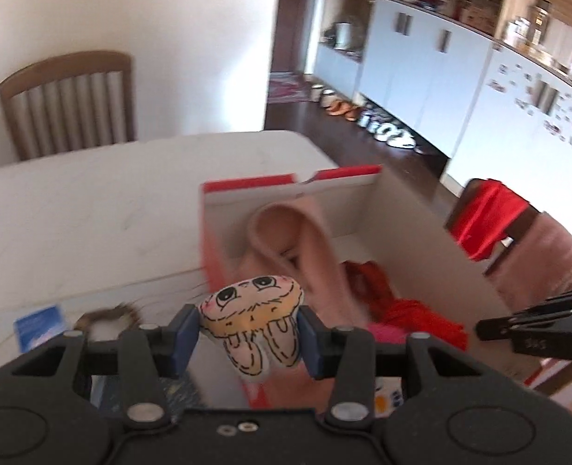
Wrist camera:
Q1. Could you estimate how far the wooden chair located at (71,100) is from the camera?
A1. That's 35.0in.

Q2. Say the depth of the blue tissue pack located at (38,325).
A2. Looks like 9.7in.

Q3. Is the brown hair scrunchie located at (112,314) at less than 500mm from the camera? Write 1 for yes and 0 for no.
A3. 1

